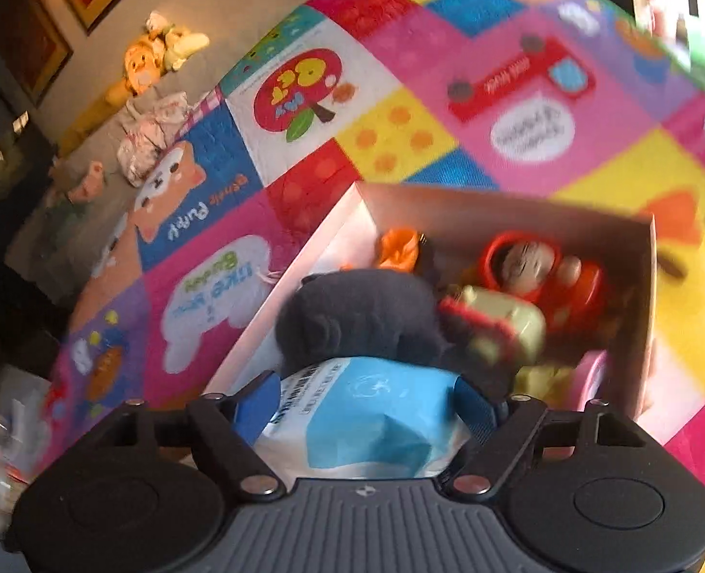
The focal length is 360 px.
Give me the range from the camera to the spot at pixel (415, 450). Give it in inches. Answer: 4.1
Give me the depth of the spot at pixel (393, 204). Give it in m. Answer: 0.233
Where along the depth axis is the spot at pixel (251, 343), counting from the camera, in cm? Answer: 19.3
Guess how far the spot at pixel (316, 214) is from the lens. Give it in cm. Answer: 35.8
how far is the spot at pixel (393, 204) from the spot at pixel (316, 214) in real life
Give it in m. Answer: 0.141
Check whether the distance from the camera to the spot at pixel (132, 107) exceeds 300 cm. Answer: no
